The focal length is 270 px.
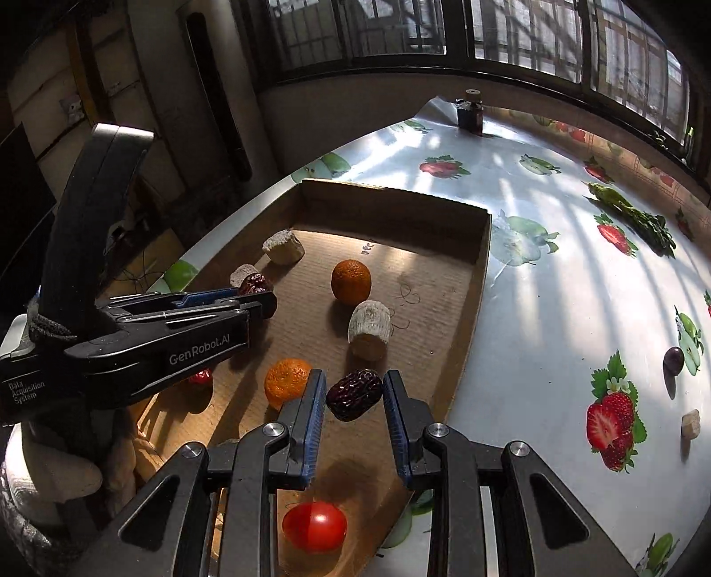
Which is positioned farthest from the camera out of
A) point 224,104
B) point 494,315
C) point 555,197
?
point 224,104

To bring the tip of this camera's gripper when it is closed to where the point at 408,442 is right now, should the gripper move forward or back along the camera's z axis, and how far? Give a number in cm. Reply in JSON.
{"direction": "back", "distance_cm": 5.6}

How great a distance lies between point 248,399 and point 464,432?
0.458 ft

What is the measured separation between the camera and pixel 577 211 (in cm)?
25.3

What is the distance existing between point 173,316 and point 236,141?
1817 millimetres

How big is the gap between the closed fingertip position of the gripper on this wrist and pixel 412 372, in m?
0.053

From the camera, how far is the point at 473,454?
0.211 ft

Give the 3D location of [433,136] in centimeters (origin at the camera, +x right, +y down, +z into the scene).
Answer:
(15.7, -32.6, 43.4)

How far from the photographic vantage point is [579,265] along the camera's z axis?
19.9 cm

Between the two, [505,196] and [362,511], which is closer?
[362,511]

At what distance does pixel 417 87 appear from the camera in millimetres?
951

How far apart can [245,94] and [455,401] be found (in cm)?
196.9

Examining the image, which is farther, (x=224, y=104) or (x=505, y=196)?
(x=224, y=104)

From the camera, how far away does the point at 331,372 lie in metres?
0.172

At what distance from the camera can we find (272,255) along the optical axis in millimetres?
235

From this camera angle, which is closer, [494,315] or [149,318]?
[149,318]

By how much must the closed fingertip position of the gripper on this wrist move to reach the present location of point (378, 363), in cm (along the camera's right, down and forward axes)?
(1.7, 0.0, 4.3)

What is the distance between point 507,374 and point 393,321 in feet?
0.291

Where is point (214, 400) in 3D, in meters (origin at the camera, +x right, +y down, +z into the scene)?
(-0.097, 0.067, 0.169)

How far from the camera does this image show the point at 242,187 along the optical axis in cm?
170.6

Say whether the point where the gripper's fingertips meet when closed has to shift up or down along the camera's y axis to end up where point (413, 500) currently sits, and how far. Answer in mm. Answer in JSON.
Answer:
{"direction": "down", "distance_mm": 70}

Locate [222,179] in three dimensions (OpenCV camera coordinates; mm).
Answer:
(-690, -684, 1230)

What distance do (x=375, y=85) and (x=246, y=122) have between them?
0.875 meters

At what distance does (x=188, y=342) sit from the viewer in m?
0.085

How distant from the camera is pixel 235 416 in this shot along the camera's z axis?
16.0 centimetres

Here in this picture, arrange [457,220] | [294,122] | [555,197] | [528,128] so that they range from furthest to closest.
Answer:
1. [294,122]
2. [528,128]
3. [555,197]
4. [457,220]

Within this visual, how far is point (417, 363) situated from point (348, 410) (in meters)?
0.073
